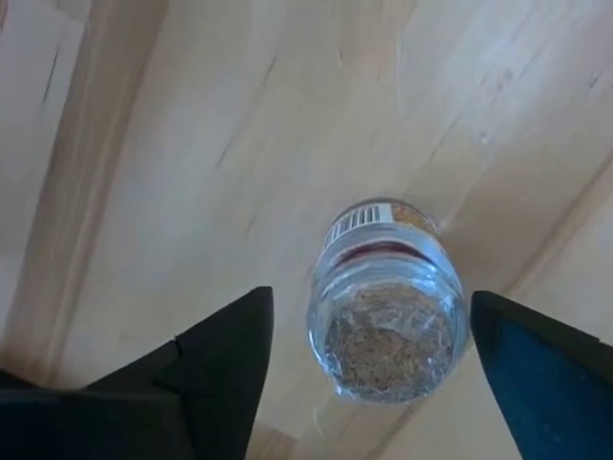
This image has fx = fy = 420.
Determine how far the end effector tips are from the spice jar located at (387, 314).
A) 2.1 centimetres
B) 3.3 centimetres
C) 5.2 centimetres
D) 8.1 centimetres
A)
